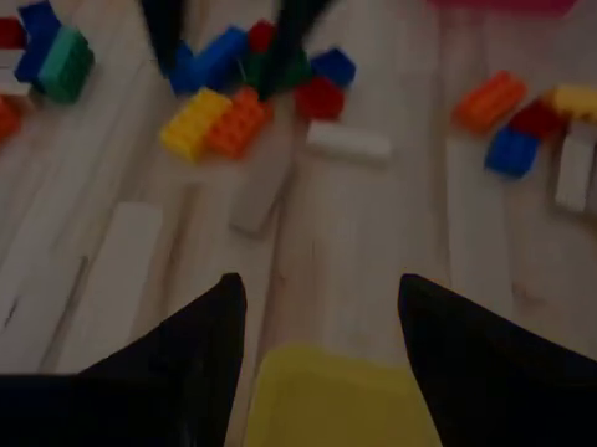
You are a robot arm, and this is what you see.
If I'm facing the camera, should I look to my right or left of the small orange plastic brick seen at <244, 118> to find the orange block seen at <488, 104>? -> left
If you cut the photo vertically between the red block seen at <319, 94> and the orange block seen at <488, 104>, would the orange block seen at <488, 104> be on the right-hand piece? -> yes
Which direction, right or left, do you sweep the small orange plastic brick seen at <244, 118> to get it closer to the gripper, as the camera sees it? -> right
